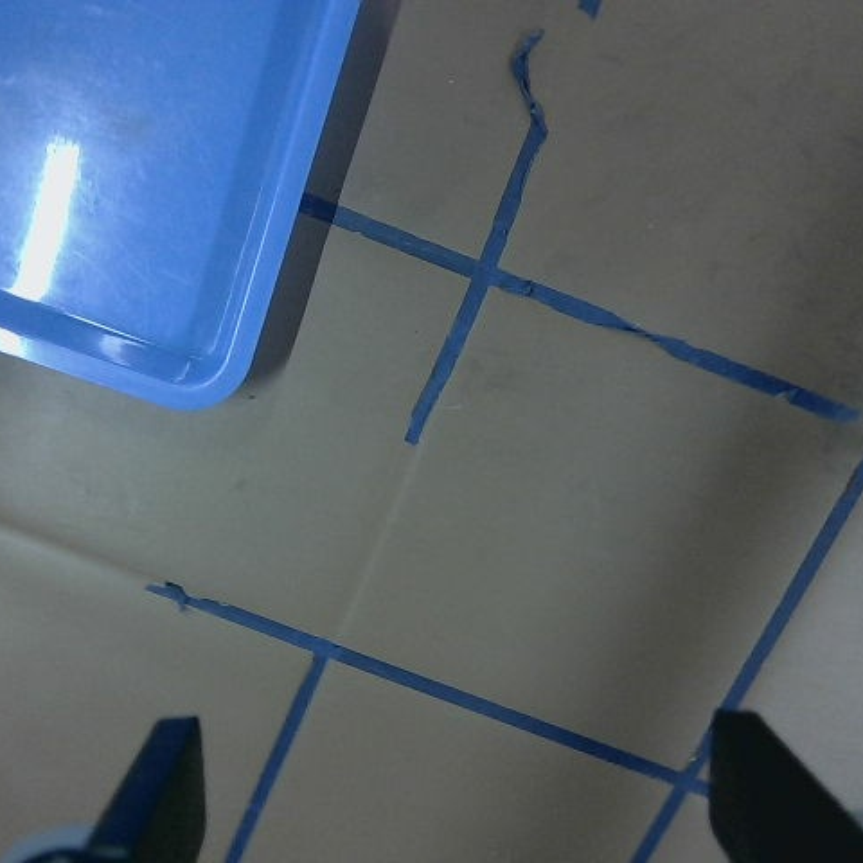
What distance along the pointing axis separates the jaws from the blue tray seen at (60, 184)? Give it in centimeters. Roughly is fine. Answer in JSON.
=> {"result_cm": 30}
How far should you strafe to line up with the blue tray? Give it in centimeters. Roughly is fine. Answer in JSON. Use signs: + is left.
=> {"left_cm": 19}
